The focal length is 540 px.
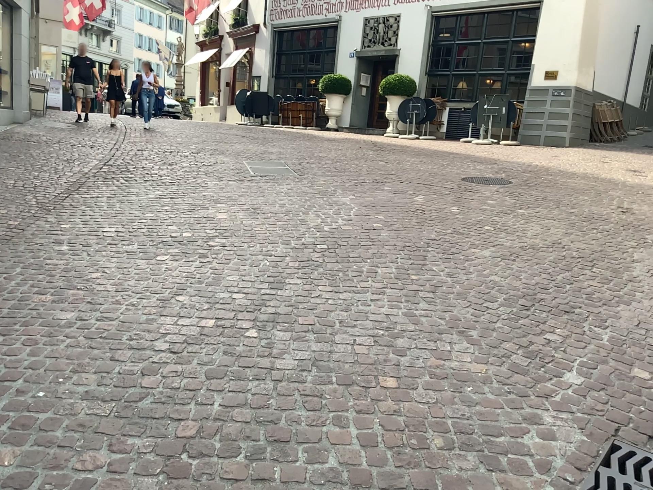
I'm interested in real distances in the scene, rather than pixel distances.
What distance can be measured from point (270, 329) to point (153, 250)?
1692 millimetres

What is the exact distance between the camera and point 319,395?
2.42m

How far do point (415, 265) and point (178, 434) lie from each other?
268cm

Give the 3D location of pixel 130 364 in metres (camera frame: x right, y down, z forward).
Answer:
(-0.91, 0.57, 2.59)

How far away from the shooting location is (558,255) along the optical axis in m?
4.72

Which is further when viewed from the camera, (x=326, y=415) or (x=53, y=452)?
(x=326, y=415)

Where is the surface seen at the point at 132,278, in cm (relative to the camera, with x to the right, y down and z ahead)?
(-128, 22, 370)

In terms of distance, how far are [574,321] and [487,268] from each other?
105 cm

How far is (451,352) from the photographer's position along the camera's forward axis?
290 cm

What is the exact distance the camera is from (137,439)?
6.77 ft

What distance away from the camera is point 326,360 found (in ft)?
9.01

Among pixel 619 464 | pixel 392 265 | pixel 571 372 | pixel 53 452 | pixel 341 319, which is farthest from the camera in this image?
pixel 392 265

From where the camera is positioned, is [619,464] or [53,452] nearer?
[53,452]

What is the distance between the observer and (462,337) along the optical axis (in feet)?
10.2

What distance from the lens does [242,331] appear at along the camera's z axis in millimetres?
2998

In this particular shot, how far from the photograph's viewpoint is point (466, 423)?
2.28 meters

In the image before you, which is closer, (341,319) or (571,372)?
(571,372)

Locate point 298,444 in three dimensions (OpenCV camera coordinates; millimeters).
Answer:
(-87, 759, 2080)

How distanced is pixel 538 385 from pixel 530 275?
1.72 metres

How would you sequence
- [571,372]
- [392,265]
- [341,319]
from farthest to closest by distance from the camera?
[392,265] > [341,319] > [571,372]

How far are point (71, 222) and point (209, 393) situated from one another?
10.8 ft

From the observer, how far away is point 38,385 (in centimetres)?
238

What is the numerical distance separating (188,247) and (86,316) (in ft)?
4.66
